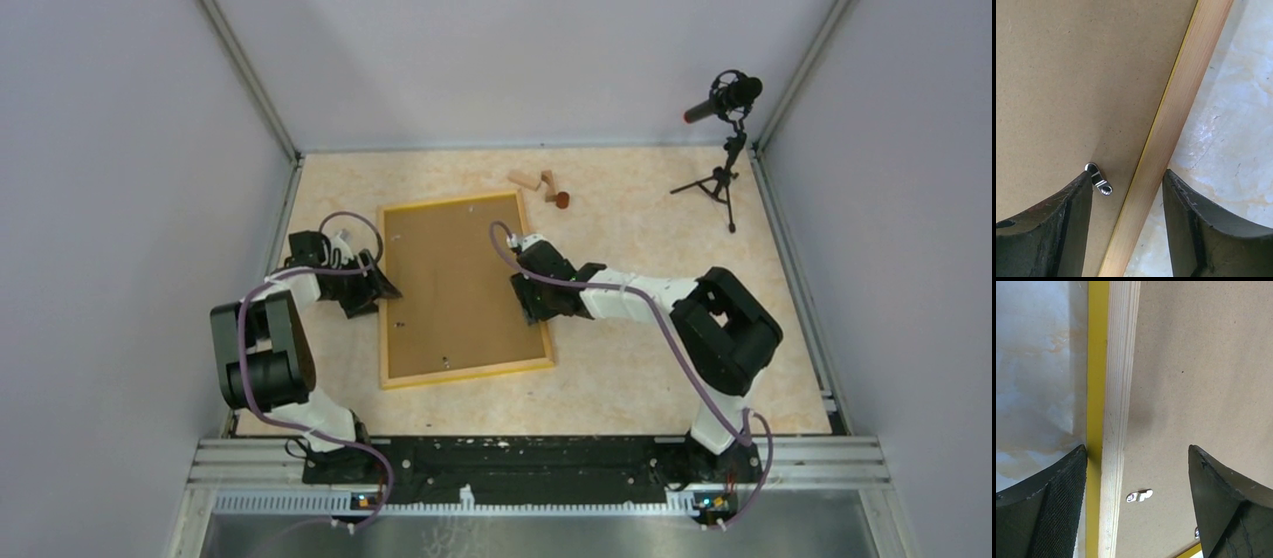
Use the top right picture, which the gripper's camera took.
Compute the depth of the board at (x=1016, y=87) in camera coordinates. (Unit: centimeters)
Around 14.1 centimeters.
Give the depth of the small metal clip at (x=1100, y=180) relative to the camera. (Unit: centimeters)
Roughly 15.5 centimeters from the viewpoint.
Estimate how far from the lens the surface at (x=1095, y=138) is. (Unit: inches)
About 5.9 inches from the camera.
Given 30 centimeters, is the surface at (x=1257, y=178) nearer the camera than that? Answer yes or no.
yes
